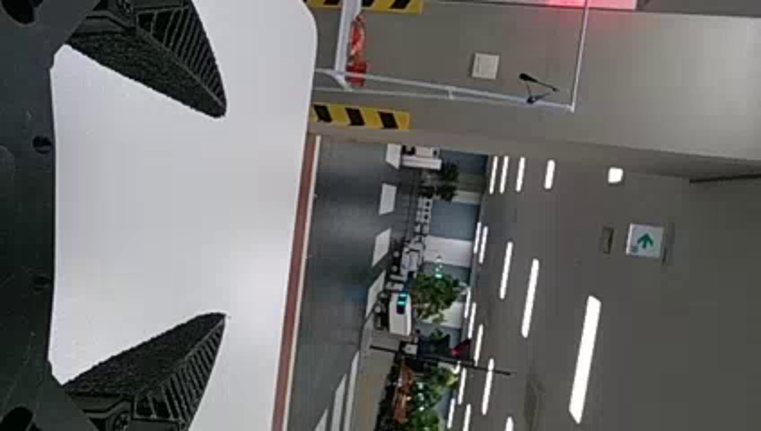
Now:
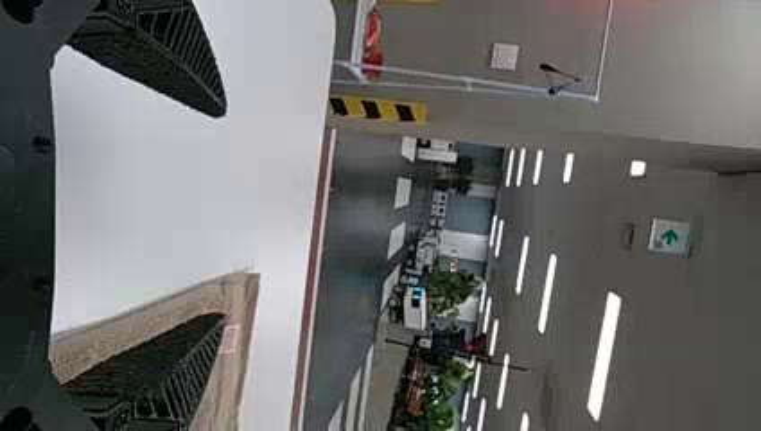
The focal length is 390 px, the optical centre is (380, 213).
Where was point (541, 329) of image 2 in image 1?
[524, 333]
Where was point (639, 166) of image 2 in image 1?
[617, 173]
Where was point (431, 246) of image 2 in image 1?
[416, 253]
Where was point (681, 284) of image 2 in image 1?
[657, 287]
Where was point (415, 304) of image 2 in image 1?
[400, 310]
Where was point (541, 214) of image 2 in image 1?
[523, 220]
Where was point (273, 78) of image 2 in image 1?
[256, 89]
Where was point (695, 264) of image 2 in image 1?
[670, 268]
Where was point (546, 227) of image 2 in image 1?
[529, 232]
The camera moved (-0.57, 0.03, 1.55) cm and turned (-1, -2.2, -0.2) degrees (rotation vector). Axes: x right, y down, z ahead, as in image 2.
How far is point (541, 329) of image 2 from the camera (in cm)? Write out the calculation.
In image 1: (524, 333)
Lens distortion: small
Corrected for the turn = (524, 333) rotated by (1, 2.2, 0.2) degrees = (540, 328)
Disparity in x = 540 - 541 = -1 px, too small to triangulate
Depth ≈ 625.4 cm
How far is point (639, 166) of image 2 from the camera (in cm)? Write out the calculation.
In image 1: (617, 173)
Lens distortion: small
Corrected for the turn = (617, 173) rotated by (1, 2.2, 0.2) degrees = (639, 166)
Disparity in x = 639 - 639 = 0 px, too small to triangulate
Depth ≈ 365.1 cm
